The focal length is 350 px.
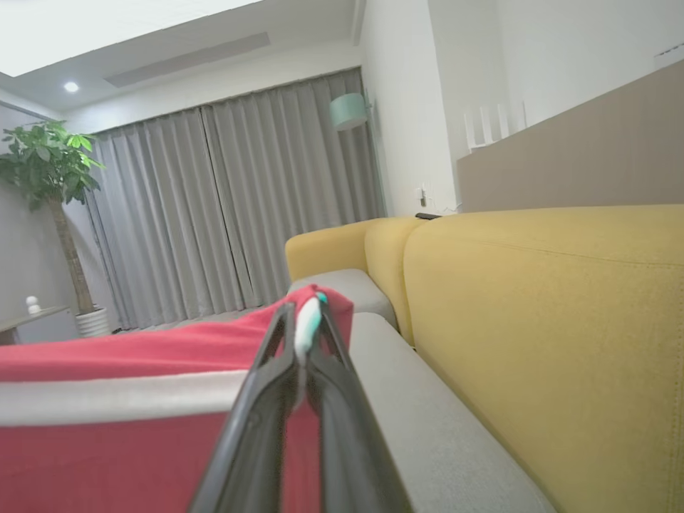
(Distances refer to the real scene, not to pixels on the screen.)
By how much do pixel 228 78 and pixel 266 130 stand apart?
1.895 feet

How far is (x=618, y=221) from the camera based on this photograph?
48.3 centimetres

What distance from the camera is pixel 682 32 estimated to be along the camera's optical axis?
32.96 inches

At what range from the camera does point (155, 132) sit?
3.308 meters

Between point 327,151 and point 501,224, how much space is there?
2845 mm

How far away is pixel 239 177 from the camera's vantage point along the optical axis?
3388mm

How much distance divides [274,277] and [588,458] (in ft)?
10.531

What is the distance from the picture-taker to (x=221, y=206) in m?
3.399

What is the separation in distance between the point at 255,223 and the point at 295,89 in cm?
129.5

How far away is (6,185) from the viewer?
241.0 centimetres

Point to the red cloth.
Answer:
(56, 442)

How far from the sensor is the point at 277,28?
2.938 meters

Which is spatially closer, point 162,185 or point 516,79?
point 516,79

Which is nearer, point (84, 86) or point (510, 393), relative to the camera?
point (510, 393)

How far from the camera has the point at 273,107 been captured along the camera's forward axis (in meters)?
3.362

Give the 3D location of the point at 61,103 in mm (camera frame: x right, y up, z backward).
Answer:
(-2671, 1478, -3128)

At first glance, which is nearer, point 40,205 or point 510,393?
point 510,393

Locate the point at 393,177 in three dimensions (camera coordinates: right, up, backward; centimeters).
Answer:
(38.2, 59.5, -277.8)
